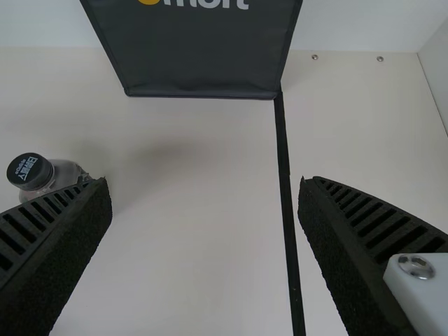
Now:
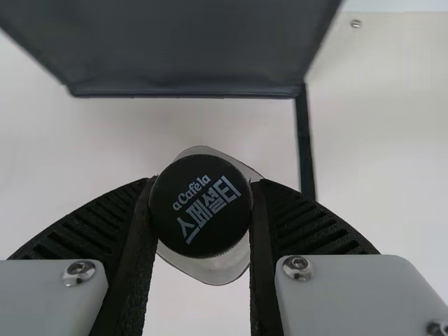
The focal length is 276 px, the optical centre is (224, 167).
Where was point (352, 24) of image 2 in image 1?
[312, 57]
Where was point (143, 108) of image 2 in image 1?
[173, 104]
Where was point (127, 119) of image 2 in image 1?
[162, 110]
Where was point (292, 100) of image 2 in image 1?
[272, 101]
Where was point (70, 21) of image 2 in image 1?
[143, 44]
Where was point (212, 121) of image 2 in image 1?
[219, 113]
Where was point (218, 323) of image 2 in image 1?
[220, 235]
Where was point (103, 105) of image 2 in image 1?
[147, 102]
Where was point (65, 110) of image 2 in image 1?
[121, 104]
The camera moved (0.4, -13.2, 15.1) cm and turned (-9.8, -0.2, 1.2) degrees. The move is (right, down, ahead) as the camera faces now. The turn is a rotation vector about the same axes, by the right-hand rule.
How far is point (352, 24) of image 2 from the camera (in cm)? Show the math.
Match in image 1: (312, 57)
Lens distortion: small
Corrected for the turn = (312, 57) rotated by (9.8, 0.2, -1.2) degrees = (318, -5)
Parallax in x = 318 − 352 = -34 px
Pixels from centre = 318 − 224 = 94 px
Depth = (focal length × move right − pixels from centre × move ahead) ÷ parallax = (276 × 0.4 − 94 × 15.1) ÷ (-34) = (110.4 − 1419.4) ÷ (-34) = -1309 ÷ (-34) = 38.5 cm
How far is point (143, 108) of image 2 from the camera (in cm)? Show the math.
Match in image 1: (173, 104)
Lens distortion: small
Corrected for the turn = (173, 104) rotated by (9.8, 0.2, -1.2) degrees = (169, 53)
Parallax in y = 53 − 108 = -55 px
Pixels from centre = 53 − 167 = -114 px
Depth = (focal length × move down − pixels from centre × move ahead) ÷ parallax = (276 × (-13.2) − (-114) × 15.1) ÷ (-55) = (-3643.2 − (-1721.4)) ÷ (-55) = -1921.8 ÷ (-55) = 34.9 cm
